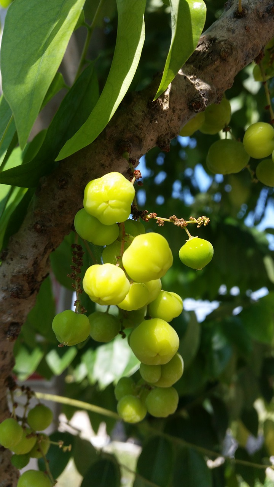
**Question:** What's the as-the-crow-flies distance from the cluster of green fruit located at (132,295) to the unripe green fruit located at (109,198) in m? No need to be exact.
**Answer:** 0.04m

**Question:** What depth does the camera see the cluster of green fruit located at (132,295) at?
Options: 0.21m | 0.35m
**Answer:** 0.21m

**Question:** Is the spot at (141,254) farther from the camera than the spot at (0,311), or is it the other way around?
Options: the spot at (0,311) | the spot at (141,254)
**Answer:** the spot at (0,311)

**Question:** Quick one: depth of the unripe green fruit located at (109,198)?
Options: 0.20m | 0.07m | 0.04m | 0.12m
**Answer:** 0.20m

